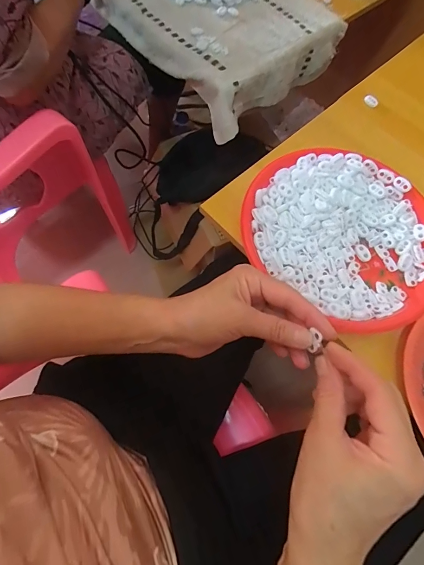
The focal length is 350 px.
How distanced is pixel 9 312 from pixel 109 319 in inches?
3.70

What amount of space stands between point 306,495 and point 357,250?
28.1 cm

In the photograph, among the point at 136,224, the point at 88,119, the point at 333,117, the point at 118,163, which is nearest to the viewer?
the point at 333,117

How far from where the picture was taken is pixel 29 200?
59.3 cm

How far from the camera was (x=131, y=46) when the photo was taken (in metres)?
0.566

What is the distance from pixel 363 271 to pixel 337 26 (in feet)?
1.494

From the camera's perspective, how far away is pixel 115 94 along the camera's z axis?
0.585 metres

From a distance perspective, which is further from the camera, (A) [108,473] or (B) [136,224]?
(B) [136,224]

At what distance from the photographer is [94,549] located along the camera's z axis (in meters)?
0.264

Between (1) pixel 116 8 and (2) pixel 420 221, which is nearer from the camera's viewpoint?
(2) pixel 420 221

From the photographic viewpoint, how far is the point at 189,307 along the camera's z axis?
28.8cm

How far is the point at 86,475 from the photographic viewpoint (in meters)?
0.297

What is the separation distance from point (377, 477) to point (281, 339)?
10.1 cm

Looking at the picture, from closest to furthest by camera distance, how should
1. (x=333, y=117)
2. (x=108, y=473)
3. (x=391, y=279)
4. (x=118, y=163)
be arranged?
(x=108, y=473) → (x=391, y=279) → (x=333, y=117) → (x=118, y=163)

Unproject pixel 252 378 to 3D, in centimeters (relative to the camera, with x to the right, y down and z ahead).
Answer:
(9.3, 21.9, 87.1)

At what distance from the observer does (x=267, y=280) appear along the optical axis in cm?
29.2

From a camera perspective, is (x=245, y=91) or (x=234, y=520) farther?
(x=245, y=91)

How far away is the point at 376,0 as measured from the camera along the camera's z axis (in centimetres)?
59.4

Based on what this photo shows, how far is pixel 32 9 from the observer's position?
44.1cm

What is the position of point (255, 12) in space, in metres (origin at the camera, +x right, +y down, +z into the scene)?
(0.076, -0.469, 0.553)

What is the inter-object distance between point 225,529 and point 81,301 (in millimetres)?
314

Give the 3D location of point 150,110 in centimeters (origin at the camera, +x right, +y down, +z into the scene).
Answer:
(-14.5, -41.3, 78.0)

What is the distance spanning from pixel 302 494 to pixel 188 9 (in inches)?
27.00
